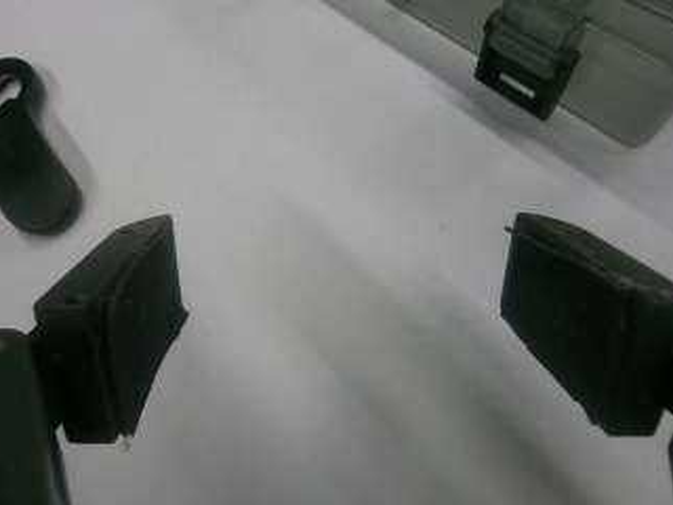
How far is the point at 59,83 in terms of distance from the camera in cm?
18.3

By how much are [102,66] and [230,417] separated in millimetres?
152

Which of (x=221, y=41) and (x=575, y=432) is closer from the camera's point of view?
(x=575, y=432)

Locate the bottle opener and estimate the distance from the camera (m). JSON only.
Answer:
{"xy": [5, 144], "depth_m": 0.160}

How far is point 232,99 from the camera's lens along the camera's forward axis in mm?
166

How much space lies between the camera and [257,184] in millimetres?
151

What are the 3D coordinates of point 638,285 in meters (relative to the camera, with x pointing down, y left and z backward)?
(0.005, -0.045, -0.071)

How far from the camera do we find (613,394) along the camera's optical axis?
7.4 centimetres

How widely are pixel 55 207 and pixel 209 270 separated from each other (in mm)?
60

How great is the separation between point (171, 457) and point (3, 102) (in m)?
0.166

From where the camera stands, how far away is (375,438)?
0.118m

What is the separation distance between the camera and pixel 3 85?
185 mm

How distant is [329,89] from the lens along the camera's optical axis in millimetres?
163

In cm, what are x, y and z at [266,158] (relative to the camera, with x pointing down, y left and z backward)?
(-3.2, 2.4, -15.5)

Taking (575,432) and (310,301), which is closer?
(575,432)

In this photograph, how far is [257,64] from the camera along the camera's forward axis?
0.562 ft

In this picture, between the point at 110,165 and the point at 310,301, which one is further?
the point at 110,165

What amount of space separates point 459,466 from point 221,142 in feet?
0.408
